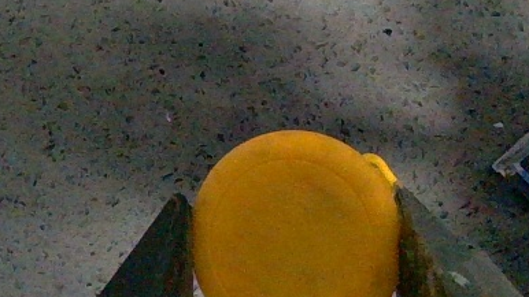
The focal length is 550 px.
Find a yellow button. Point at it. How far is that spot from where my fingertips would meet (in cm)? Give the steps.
Where the fingertips would meet: pixel (286, 210), depth ≈ 10.2 cm
Yellow button: pixel (295, 214), depth ≈ 8.8 cm
Forward = object depth - fingertip depth = 8.8 - 10.2 = -1.4 cm
Right of the fingertips ≈ 0.0 cm
Down from the fingertips ≈ -0.2 cm
Straight-line distance = sqrt(forward^2 + right^2 + down^2) = sqrt((-1.4)^2 + 0.0^2 + (-0.2)^2) = 1.4 cm
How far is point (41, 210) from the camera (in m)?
0.175
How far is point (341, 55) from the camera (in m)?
0.171
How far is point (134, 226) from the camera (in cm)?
17.0
